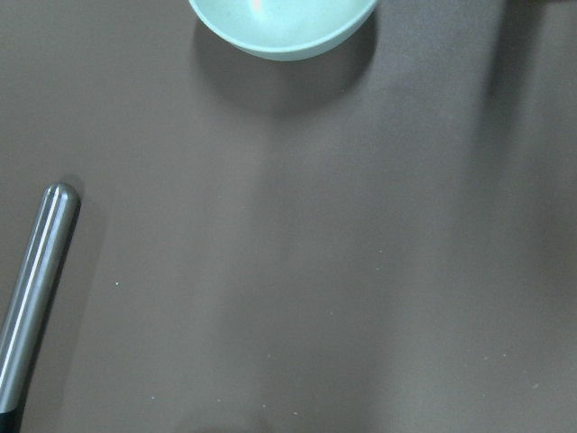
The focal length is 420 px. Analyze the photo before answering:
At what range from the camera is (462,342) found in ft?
0.886

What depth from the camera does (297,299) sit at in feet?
0.952

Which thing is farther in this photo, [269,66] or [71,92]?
[71,92]

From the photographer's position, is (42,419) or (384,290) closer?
(384,290)

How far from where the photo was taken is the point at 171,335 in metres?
0.304

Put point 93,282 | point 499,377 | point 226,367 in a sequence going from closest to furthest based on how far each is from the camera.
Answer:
point 499,377, point 226,367, point 93,282

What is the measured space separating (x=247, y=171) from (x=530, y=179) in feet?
0.621

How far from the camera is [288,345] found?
289 mm

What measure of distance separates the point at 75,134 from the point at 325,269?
0.725 feet

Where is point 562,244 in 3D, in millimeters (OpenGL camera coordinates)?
(173, -18, -263)

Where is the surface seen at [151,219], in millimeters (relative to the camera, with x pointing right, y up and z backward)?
(-104, -3, -312)

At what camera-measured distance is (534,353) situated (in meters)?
0.263

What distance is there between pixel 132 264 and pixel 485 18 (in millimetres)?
304

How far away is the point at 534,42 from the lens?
27.3cm

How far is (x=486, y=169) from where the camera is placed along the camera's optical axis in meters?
0.274

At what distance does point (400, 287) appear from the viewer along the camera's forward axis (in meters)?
0.279

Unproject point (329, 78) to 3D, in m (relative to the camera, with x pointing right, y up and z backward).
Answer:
(0.028, 0.097, -0.295)

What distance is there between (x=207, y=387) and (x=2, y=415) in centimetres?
15.5

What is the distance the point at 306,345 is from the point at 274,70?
19.7 cm

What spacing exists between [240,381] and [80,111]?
0.786 feet

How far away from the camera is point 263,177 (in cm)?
29.9

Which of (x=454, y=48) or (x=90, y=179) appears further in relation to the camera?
(x=90, y=179)

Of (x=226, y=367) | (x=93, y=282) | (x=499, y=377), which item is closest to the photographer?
(x=499, y=377)
